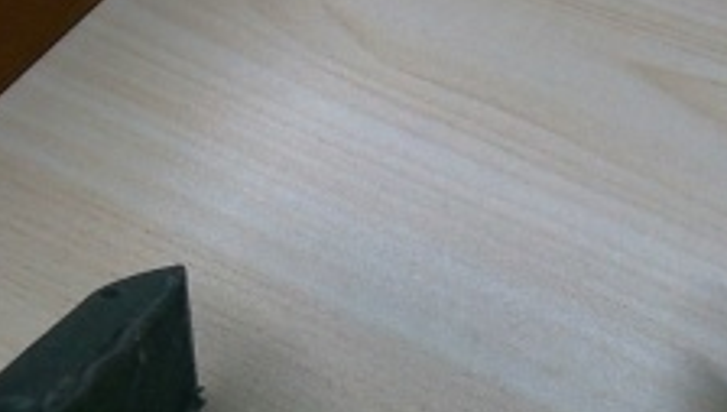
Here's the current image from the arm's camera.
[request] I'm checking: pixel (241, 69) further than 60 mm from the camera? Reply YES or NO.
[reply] YES
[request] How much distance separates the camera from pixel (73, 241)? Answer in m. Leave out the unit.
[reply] 0.118
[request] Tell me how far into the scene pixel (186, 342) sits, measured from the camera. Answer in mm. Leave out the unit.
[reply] 88
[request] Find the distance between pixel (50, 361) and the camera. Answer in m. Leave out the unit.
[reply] 0.068
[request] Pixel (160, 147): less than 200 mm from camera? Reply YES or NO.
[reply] YES
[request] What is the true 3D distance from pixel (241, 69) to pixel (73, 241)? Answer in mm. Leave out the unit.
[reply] 45
